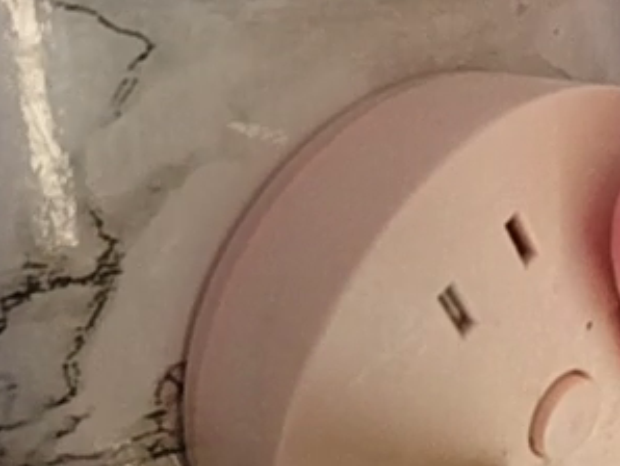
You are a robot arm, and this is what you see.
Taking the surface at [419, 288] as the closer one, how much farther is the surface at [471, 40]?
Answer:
3.1 centimetres
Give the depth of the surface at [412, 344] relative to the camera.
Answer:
8.2 centimetres
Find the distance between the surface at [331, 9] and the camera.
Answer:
9.8 centimetres
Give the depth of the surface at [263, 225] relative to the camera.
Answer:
9.5 centimetres
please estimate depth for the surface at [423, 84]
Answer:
10.3 centimetres
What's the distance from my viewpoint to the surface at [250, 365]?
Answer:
8.5 centimetres
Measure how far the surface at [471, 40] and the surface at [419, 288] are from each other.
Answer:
5.1 centimetres
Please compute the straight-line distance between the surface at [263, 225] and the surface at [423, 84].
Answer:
3.3 centimetres
